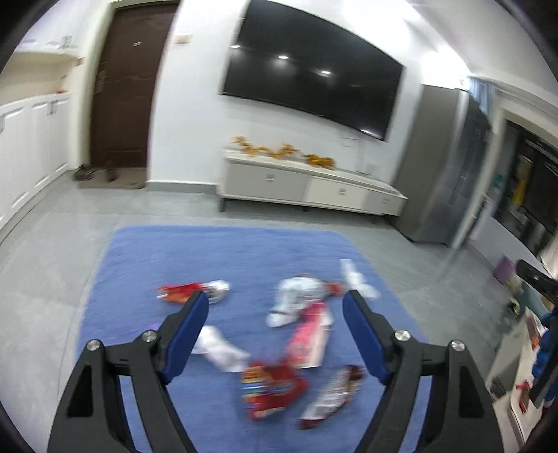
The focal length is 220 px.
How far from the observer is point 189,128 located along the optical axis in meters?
1.363

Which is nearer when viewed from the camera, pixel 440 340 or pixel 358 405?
pixel 358 405

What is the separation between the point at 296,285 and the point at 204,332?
156 mm

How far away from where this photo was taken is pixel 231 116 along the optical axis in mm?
1399

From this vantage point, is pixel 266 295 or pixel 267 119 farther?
pixel 267 119

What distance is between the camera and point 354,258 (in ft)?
1.656

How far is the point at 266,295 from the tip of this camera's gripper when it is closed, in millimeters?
228

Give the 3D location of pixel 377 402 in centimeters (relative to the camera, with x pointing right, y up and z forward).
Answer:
(14.2, -23.6, 20.4)

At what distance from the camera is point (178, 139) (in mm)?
1386

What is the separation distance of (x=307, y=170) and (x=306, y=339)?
142.0cm

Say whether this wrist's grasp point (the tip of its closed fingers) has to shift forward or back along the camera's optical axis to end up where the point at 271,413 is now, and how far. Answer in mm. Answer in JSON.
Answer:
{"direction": "forward", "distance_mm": 53}

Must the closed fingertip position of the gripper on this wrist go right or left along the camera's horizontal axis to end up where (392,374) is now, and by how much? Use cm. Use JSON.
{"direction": "right", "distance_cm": 4.2}

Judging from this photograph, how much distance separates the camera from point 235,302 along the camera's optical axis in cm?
32.0

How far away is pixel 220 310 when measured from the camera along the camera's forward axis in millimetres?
301

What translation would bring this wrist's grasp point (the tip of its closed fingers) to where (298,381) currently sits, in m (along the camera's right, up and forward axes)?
(0.028, -0.146, 0.087)

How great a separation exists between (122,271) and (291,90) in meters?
1.591

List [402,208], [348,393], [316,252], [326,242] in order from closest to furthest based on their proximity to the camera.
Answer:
1. [348,393]
2. [316,252]
3. [326,242]
4. [402,208]

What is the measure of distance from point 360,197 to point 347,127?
65.4 cm

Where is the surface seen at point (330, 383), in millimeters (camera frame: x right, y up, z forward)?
(74, -201, 231)

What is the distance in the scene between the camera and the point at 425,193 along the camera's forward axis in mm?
1736

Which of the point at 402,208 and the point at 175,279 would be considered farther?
the point at 402,208

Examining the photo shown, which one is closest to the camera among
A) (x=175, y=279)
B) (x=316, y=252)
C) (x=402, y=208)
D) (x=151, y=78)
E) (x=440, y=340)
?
(x=175, y=279)

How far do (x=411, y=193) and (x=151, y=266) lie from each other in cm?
233.6

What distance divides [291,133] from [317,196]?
56.3 centimetres

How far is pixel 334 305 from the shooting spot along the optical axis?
361mm

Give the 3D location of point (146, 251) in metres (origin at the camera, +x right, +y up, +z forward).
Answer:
(-0.249, -0.032, 0.356)

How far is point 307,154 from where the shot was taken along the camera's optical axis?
169.6 cm
